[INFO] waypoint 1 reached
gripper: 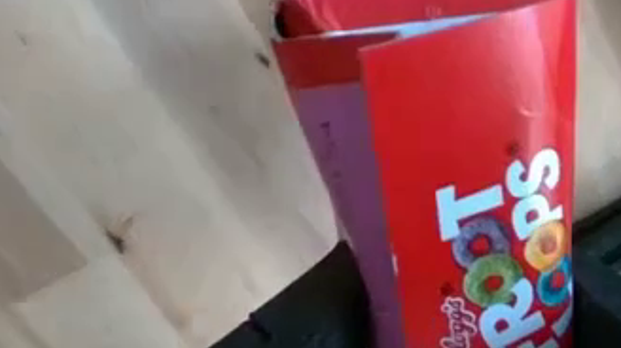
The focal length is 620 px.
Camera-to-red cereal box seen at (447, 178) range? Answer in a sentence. Looking through the camera, the red cereal box seen at (447, 178) is about 0.070 metres away.
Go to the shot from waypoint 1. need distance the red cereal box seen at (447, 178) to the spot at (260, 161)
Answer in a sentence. The distance separating the red cereal box seen at (447, 178) and the spot at (260, 161) is roughly 0.172 metres.
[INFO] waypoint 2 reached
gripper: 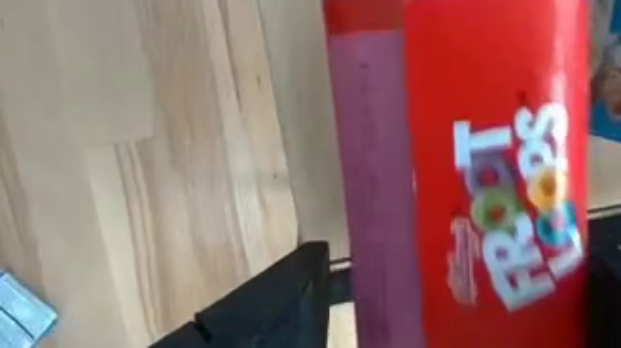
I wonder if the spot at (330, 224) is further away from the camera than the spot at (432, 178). Yes.
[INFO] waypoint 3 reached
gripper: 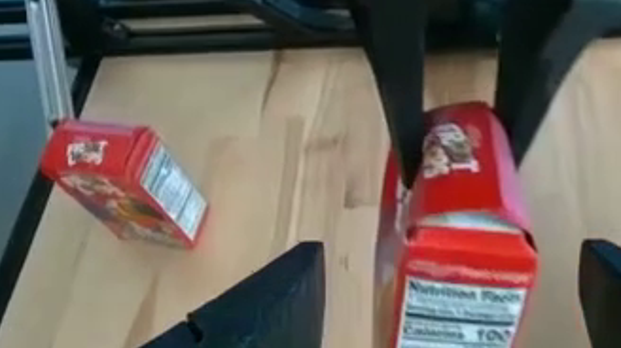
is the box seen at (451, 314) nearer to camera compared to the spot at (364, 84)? Yes.
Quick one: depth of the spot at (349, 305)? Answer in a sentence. The distance from the camera to the spot at (349, 305) is 0.477 metres.
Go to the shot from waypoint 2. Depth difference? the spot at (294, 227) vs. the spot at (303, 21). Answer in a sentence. How much farther the spot at (294, 227) is than the spot at (303, 21) from the camera: 0.166 metres.
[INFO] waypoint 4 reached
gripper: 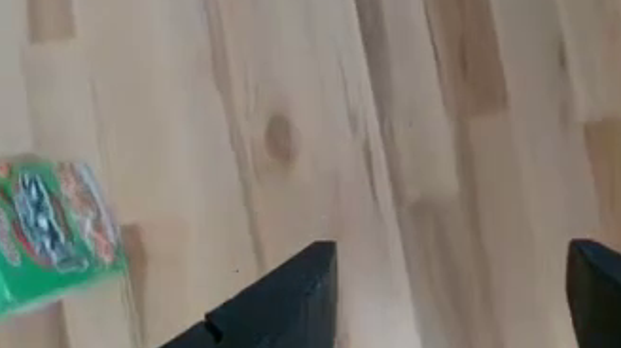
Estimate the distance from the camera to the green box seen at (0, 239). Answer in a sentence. The z-distance from the camera to the green box seen at (0, 239) is 0.314 metres.
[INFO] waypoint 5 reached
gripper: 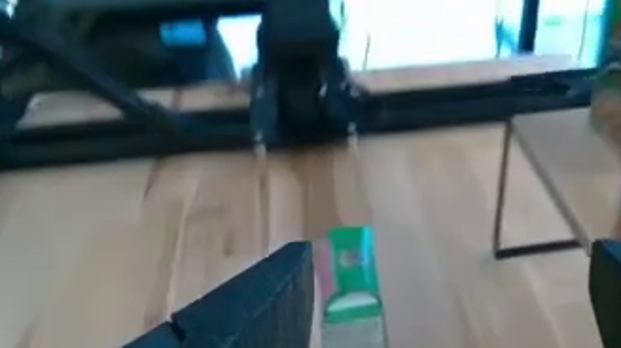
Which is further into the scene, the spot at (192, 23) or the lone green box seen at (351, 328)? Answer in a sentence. Checking the spot at (192, 23) against the lone green box seen at (351, 328), the farther from the camera turns out to be the spot at (192, 23).
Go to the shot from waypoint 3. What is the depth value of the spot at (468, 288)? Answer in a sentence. The spot at (468, 288) appears at a camera distance of 0.175 metres.
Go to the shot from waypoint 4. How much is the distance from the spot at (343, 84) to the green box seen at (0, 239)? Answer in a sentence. distance from the spot at (343, 84) to the green box seen at (0, 239) is roughly 0.210 metres
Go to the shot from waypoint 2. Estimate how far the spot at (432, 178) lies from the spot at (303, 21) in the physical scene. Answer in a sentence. The distance separating the spot at (303, 21) and the spot at (432, 178) is roughly 0.130 metres.
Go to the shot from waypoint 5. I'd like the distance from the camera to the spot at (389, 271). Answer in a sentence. Along the camera's viewing axis, the spot at (389, 271) is 0.549 metres out.
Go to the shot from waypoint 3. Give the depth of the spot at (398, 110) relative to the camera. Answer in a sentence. The picture puts the spot at (398, 110) at a depth of 0.203 metres.
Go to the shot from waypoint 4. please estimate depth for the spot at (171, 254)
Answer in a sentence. The distance between the lens and the spot at (171, 254) is 0.416 metres.
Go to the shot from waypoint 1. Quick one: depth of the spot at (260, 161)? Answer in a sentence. The range from the camera to the spot at (260, 161) is 0.239 metres.
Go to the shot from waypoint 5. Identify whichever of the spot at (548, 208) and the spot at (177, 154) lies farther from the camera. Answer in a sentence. Of the spot at (548, 208) and the spot at (177, 154), the one with the larger depth is the spot at (177, 154).
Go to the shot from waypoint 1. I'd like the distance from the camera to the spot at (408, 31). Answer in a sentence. The z-distance from the camera to the spot at (408, 31) is 0.067 metres.
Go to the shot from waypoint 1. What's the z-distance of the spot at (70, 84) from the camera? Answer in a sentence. The distance from the camera to the spot at (70, 84) is 0.229 metres.
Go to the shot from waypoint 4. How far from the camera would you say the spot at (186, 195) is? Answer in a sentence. Along the camera's viewing axis, the spot at (186, 195) is 0.416 metres out.
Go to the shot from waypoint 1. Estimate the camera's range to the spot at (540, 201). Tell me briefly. The camera depth at the spot at (540, 201) is 0.072 metres.
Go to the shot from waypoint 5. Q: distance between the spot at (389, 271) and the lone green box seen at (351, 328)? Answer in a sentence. As the crow flies, the spot at (389, 271) to the lone green box seen at (351, 328) is 0.195 metres.
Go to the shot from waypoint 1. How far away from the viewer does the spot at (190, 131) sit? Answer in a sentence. The distance from the camera to the spot at (190, 131) is 0.235 metres.
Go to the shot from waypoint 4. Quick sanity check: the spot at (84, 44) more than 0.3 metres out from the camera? Yes.
